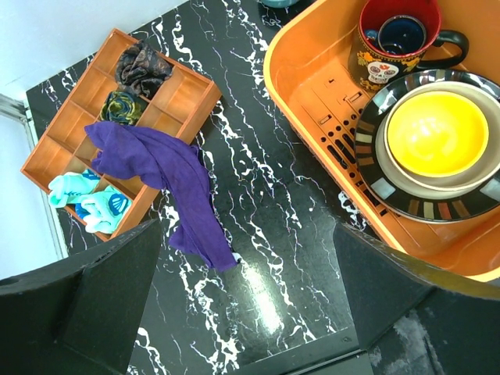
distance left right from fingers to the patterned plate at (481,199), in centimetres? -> Just about 30.8 centimetres to the right.
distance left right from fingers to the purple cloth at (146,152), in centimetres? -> Just about 17.7 centimetres to the left.
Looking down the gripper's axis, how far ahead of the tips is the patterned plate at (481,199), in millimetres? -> Around 171 millimetres to go.
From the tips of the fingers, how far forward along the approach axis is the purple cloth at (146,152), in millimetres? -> 299 millimetres from the fingertips.
